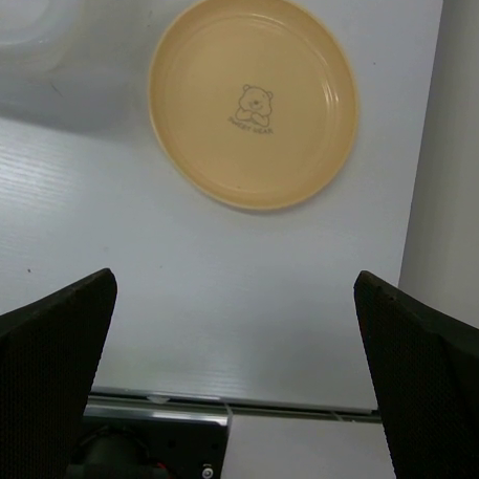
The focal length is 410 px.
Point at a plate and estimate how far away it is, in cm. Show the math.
Position in the image: (254, 91)
Opposite edges: (174, 21), (331, 178)
Size in the image = sqrt((331 - 174)^2 + (178 - 21)^2) = 222 px
Actual size ≈ 20.1 cm
Distance from the camera = focal length * actual size / size in the image = 410 * 20.1 / 222 = 37.1 cm
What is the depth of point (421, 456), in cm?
9.0
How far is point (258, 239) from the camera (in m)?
0.393
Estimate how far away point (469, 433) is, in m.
0.070
